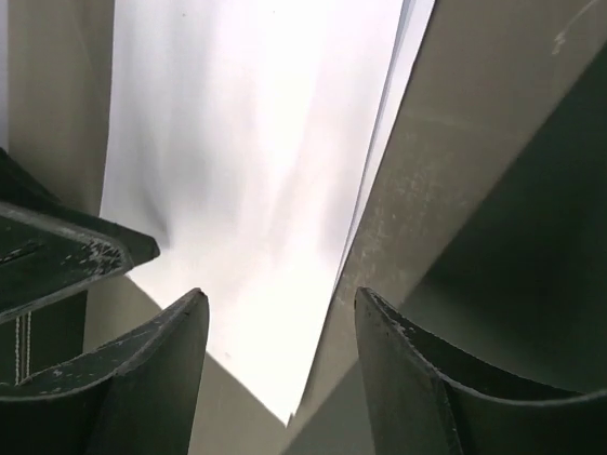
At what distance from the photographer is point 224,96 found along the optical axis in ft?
0.71

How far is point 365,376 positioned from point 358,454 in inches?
3.10

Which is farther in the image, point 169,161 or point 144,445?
point 169,161

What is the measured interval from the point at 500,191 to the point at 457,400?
0.314 ft

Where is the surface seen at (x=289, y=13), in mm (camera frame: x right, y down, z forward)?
(-6, -93, 185)

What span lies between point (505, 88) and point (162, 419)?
0.14 meters

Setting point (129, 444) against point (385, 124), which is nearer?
point (129, 444)

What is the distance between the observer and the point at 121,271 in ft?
0.59

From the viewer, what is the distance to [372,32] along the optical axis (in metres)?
0.16

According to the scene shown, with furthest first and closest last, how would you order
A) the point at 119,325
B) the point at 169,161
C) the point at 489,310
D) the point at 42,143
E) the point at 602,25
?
the point at 42,143
the point at 119,325
the point at 169,161
the point at 489,310
the point at 602,25

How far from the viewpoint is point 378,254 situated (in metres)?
0.17

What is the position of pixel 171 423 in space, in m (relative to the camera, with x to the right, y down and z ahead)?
(-0.031, 0.046, 0.097)

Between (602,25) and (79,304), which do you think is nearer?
(602,25)

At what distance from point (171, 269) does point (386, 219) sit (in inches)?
6.01

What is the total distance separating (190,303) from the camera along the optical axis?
0.12m

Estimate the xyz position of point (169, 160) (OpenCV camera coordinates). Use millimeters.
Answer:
(-80, -40, 252)

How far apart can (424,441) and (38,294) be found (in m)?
0.16

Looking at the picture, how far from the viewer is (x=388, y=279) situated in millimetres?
168

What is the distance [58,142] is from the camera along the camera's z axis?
348mm

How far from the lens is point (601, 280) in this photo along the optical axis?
4.89 inches

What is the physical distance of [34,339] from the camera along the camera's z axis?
1.089 feet

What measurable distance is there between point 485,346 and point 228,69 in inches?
6.67

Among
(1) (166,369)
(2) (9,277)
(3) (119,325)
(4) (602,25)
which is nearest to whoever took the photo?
(1) (166,369)
